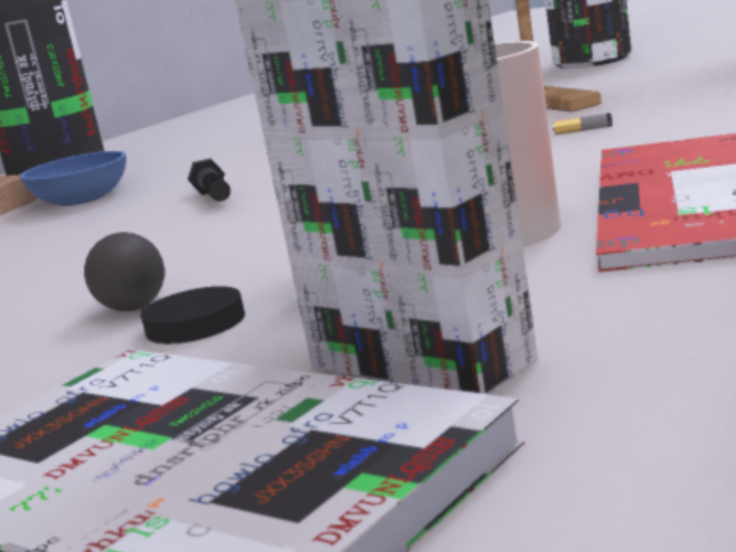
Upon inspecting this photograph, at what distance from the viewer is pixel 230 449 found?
388 millimetres

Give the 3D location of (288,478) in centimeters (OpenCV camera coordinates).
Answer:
(-2.5, 6.4, 35.9)

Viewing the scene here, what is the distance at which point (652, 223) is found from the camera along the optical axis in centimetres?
57.2

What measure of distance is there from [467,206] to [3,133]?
672mm

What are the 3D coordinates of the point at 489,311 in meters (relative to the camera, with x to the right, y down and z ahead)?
(0.046, 0.014, 0.430)

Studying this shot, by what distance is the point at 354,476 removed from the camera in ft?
1.155

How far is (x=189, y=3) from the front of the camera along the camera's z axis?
1315mm

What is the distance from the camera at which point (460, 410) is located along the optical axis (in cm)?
38.4

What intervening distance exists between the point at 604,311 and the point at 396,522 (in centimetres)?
19.4

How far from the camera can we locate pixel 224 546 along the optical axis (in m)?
0.325

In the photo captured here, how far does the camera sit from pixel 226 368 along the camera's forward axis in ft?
1.517

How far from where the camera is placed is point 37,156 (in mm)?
978

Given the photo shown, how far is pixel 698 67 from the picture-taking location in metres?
1.030

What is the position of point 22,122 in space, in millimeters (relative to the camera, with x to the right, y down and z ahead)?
(-292, -129, 970)
